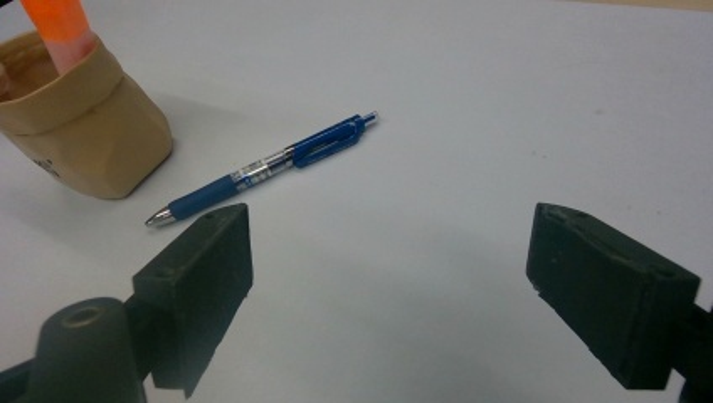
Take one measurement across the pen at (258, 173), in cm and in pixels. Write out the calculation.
Physical size ≈ 14.9 cm
Edges: (147, 225), (378, 118)
Size in pixels = √((378 - 147)² + (225 - 118)²) = 255 px
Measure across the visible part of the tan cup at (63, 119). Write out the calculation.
Physical size ≈ 6.7 cm
Edges: (28, 155), (118, 65)
Size in pixels = √((118 - 28)² + (155 - 65)²) = 127 px
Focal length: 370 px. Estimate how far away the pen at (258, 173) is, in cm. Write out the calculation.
Depth = focal length · physical size / size in pixels = 370 · 14.9 / 255 = 21.6 cm
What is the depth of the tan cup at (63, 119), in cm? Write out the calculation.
Depth = focal length · physical size / size in pixels = 370 · 6.7 / 127 = 19.5 cm
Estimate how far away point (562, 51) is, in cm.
24.7
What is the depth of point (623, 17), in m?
0.259
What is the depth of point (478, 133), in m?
0.215
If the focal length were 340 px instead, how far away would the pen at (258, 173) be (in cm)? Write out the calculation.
Depth = focal length · physical size / size in pixels = 340 · 14.9 / 255 = 19.9 cm
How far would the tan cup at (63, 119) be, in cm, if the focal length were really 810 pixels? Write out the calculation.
Depth = focal length · physical size / size in pixels = 810 · 6.7 / 127 = 42.7 cm
